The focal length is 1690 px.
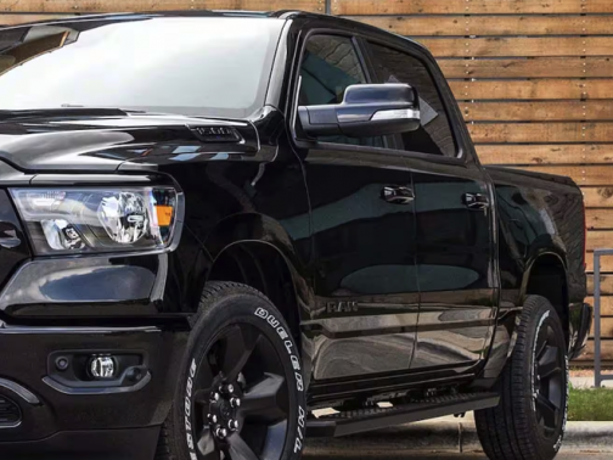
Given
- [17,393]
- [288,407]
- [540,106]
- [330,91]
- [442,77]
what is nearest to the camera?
[17,393]

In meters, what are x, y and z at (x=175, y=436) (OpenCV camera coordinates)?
(-0.34, 0.54, 4.39)

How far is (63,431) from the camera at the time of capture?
4219 millimetres

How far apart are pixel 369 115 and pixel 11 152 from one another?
1.44 meters

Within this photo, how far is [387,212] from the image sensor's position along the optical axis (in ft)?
19.5

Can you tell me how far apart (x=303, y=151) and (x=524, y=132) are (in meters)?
8.64

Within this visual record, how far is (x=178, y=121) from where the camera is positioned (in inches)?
198

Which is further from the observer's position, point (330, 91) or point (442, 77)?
point (442, 77)

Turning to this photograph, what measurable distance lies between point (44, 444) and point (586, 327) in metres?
4.67

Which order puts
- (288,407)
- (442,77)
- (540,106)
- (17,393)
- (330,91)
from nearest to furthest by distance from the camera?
(17,393) → (288,407) → (330,91) → (442,77) → (540,106)

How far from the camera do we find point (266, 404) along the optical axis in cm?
494

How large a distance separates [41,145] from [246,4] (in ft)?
30.6

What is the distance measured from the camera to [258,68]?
565 cm

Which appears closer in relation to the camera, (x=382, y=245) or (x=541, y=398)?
(x=382, y=245)

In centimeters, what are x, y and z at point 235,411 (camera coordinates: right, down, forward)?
(-20, 52, 485)

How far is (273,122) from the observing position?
210 inches

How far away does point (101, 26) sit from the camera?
20.3 ft

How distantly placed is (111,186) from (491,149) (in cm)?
974

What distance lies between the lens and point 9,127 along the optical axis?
468 cm

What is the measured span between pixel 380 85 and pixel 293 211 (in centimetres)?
52

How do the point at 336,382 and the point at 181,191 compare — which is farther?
the point at 336,382

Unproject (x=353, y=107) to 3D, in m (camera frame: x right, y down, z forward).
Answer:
(0.15, -0.39, 5.39)

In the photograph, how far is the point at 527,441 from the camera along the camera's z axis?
7380 mm
